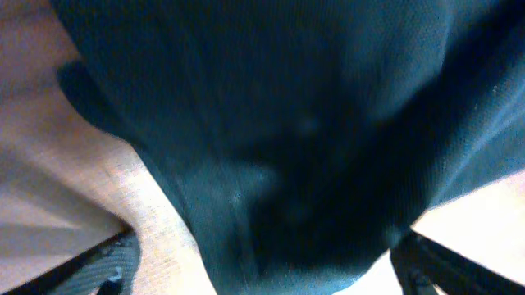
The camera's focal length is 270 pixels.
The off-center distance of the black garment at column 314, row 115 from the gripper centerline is 1.8 cm to the right.
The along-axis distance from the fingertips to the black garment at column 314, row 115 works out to 1.7 cm.
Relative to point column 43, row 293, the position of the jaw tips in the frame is higher.
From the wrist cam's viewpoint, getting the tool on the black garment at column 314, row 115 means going up.
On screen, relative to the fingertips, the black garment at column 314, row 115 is higher.
